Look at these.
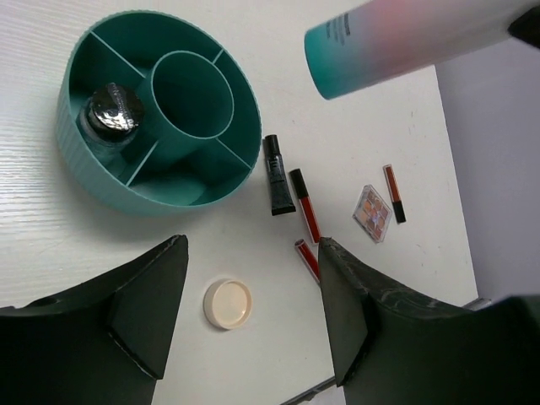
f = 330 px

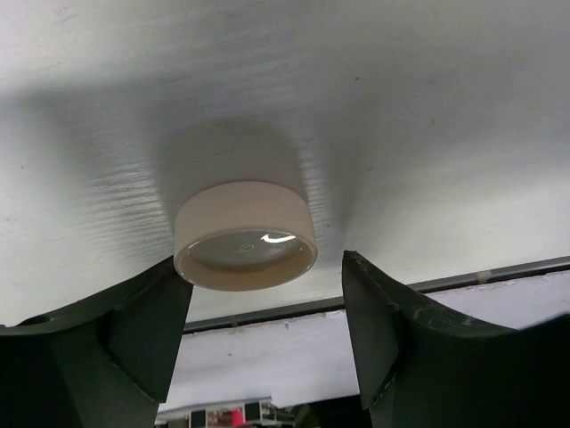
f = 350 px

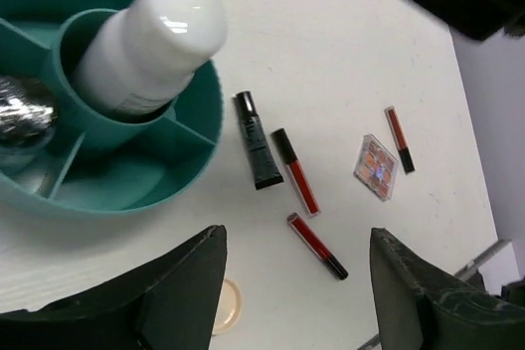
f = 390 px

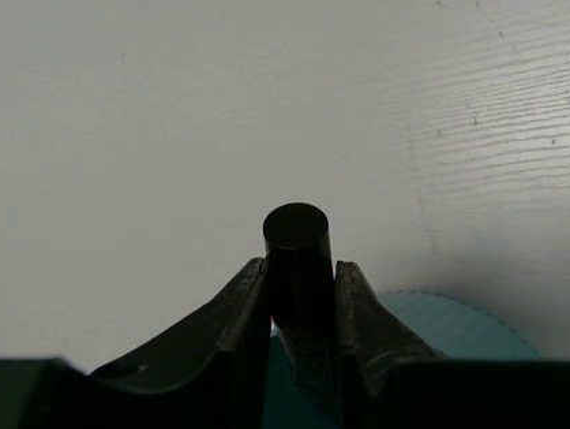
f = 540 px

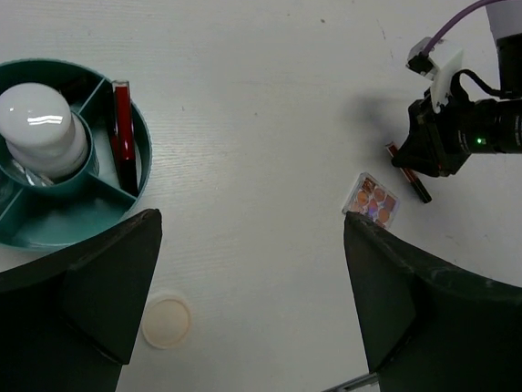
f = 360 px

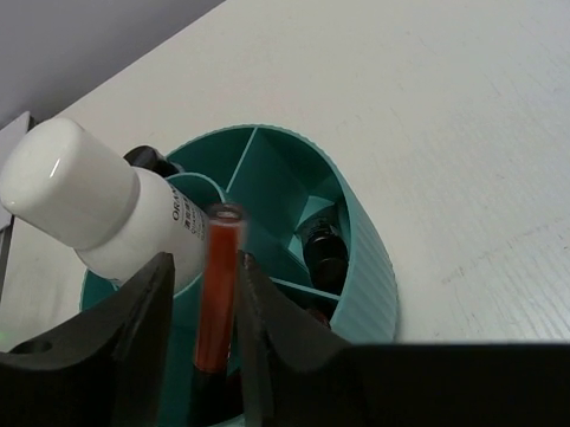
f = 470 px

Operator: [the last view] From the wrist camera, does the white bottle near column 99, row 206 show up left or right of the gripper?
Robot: That's left.
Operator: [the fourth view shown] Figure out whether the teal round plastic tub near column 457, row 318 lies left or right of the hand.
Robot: Right.
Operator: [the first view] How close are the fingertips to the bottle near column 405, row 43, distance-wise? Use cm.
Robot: 12.9 cm from the fingertips.
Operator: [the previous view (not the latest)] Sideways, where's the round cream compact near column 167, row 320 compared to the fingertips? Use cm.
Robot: It's 9.2 cm to the left.
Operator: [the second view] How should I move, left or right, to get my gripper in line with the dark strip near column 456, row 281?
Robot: Going by the photo, right.
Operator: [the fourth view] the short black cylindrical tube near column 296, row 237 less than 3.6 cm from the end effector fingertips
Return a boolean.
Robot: true
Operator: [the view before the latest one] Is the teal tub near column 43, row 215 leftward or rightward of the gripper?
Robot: Left, as far as I can tell.
